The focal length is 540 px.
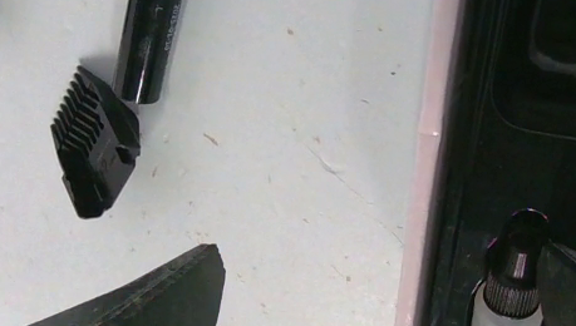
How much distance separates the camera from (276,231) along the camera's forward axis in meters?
0.242

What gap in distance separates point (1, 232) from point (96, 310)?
0.255 meters

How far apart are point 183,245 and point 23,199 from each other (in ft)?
0.317

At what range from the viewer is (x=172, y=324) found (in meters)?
0.117

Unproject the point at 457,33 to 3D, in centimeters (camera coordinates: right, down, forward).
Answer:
(3.9, -3.0, 12.0)

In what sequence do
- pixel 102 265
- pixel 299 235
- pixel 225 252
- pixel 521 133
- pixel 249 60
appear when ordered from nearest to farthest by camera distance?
pixel 521 133, pixel 249 60, pixel 299 235, pixel 225 252, pixel 102 265

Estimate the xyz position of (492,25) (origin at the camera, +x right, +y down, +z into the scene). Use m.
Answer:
(0.047, -0.032, 0.121)

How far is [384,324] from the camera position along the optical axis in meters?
0.236

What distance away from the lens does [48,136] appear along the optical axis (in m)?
0.281

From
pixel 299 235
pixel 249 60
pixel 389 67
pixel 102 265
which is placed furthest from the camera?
pixel 102 265

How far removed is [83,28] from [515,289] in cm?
20.4

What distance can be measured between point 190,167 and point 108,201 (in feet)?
0.126

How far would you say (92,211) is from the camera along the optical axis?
0.838ft

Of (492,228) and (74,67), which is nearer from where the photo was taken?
(492,228)

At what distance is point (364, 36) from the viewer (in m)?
0.193

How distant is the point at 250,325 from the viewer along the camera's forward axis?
0.271 metres

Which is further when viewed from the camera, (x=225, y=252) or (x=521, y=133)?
(x=225, y=252)

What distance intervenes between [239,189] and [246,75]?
5.2 cm

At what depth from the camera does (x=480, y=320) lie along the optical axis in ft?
0.486

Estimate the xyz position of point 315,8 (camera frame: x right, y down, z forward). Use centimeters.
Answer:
(1.1, -5.5, 19.8)

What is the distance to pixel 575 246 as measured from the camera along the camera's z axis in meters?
0.133

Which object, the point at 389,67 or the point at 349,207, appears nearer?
the point at 389,67

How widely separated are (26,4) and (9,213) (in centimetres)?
12.0
